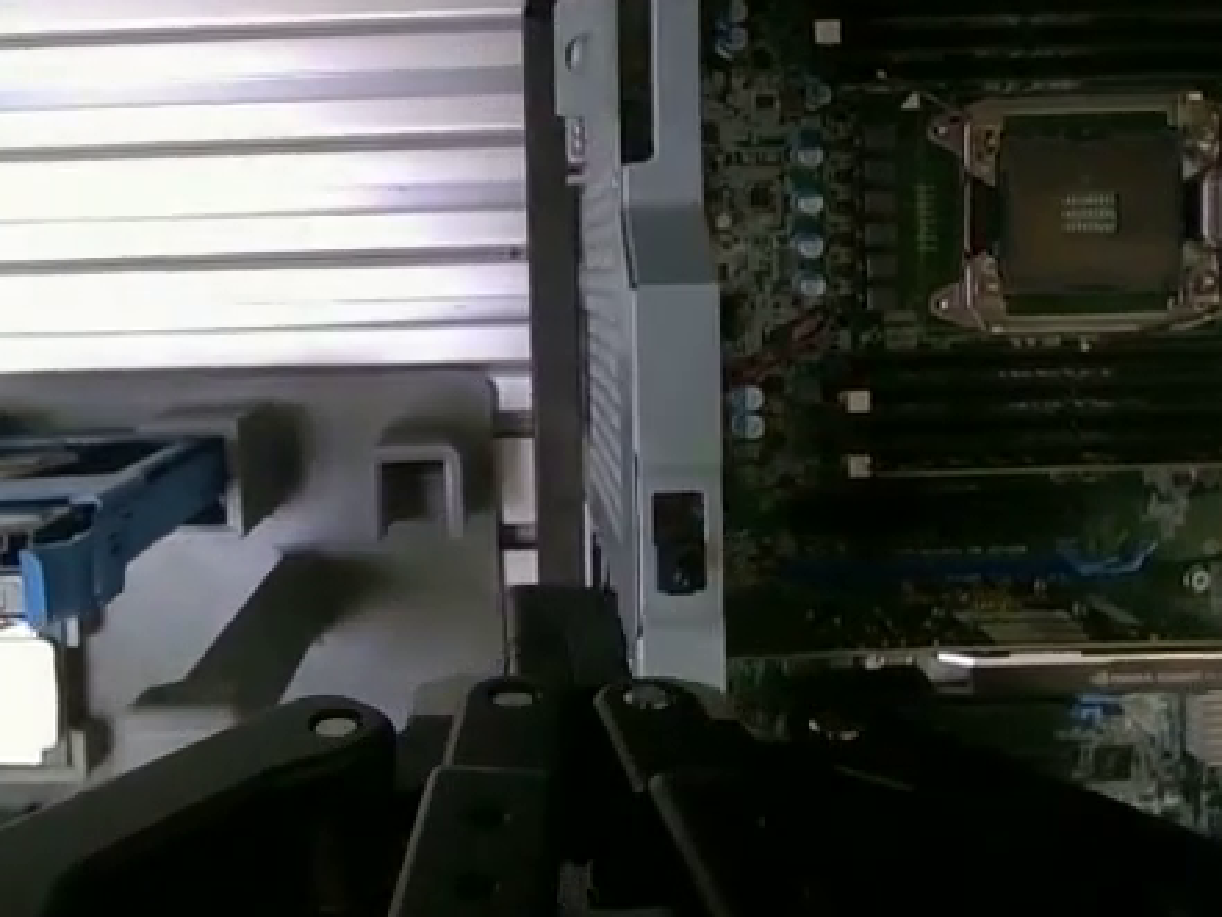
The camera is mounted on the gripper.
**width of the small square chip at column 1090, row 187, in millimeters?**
roughly 60 millimeters

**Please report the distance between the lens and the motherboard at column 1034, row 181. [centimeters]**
35 centimeters or so.

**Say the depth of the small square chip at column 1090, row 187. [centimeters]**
About 35 centimeters from the camera.

